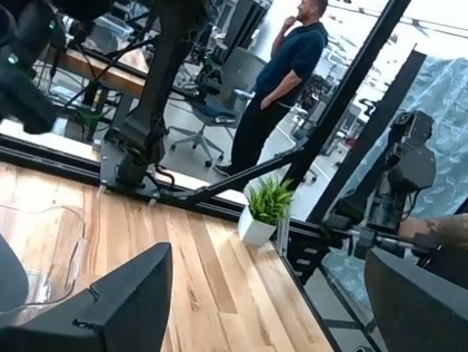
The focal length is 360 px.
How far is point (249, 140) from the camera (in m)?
3.05
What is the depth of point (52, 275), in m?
0.50
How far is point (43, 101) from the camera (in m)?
0.32
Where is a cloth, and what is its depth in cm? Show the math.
Pixel: (297, 56)
Opposite edges: (276, 53), (311, 74)
Size in the image = √((311 - 276)² + (74 - 53)²) = 41 px
Real size ≈ 30.5 cm
Depth = focal length × real size / size in the image = 360 × 30.5 / 41 = 267.8 cm
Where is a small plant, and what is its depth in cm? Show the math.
Pixel: (269, 198)
Opposite edges: (262, 221), (274, 180)
Size in the image = √((274 - 262)² + (221 - 180)²) = 43 px
Real size ≈ 10.1 cm
Depth = focal length × real size / size in the image = 360 × 10.1 / 43 = 84.6 cm
